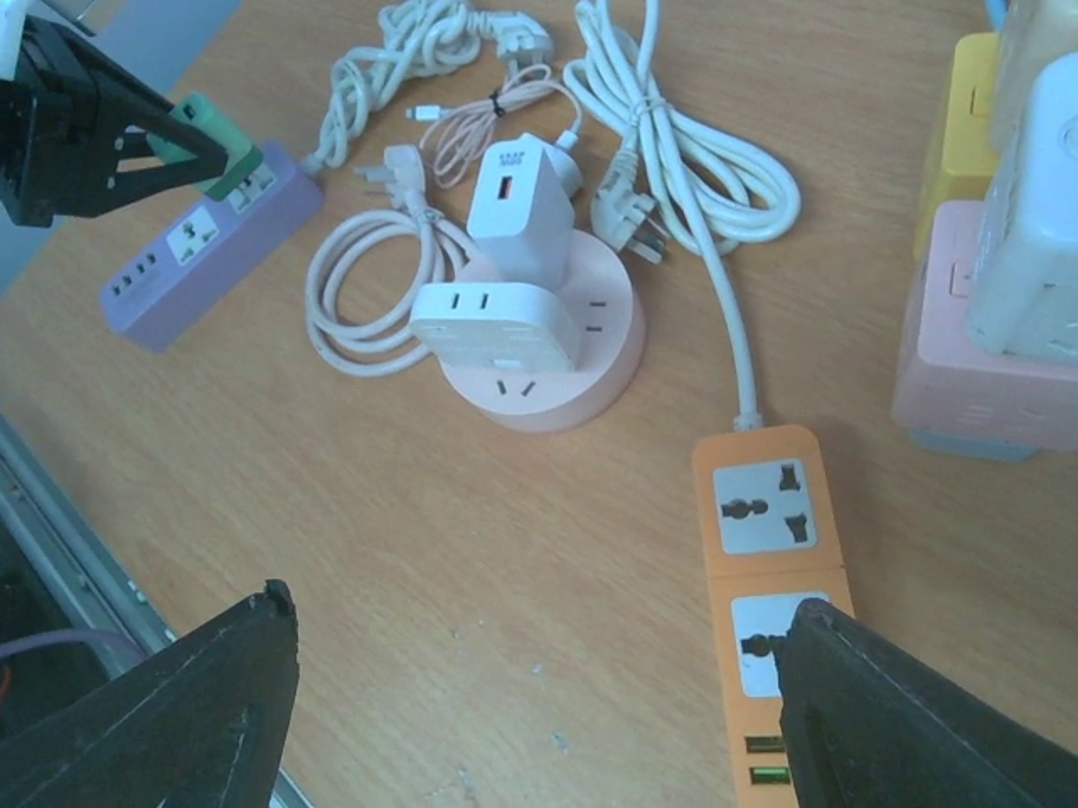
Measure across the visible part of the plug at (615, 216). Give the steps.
Physical size ≈ 3.3 cm
Opposite edges: (591, 227), (655, 199)
Size in the image = √((655 − 591)² + (227 − 199)²) = 70 px
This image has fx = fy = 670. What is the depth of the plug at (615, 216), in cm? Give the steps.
Distance = focal length × physical size ÷ size in the image = 670 × 3.3 ÷ 70 = 31.6 cm
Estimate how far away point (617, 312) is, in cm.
30.2
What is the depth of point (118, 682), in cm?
6.7
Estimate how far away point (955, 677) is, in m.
0.24
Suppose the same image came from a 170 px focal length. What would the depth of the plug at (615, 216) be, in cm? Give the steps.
Distance = focal length × physical size ÷ size in the image = 170 × 3.3 ÷ 70 = 8.0 cm
